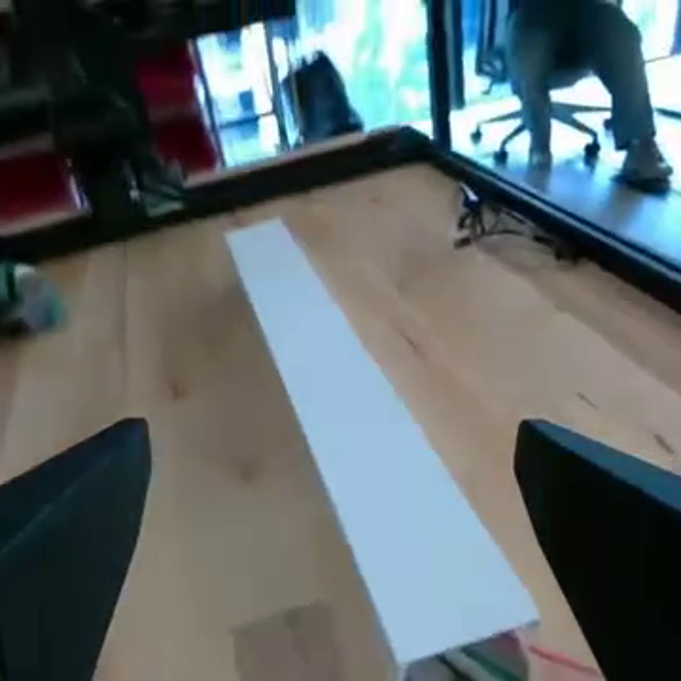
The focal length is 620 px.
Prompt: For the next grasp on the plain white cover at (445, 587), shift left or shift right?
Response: right

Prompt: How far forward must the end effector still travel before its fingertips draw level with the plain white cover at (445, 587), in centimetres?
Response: 7.7 centimeters

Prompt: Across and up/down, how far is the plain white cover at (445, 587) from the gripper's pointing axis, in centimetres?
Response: 4.7 centimeters right, then 10.1 centimeters down

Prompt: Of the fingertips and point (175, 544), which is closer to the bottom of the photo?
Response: point (175, 544)

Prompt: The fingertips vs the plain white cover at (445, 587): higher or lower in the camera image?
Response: higher

